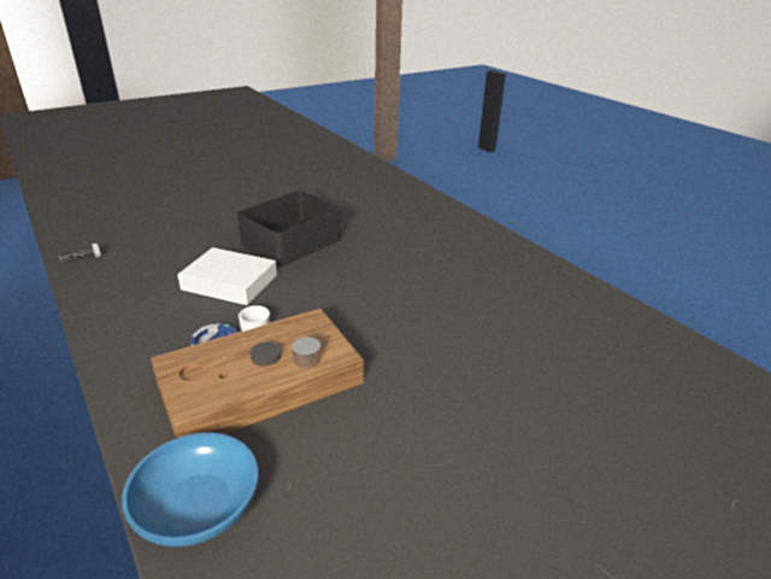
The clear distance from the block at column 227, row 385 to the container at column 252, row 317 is 23 millimeters.
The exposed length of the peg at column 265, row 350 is 7 millimeters.
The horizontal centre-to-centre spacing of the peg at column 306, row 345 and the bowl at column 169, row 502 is 168 millimeters.
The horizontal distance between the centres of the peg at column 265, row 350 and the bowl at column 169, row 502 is 157 millimeters.
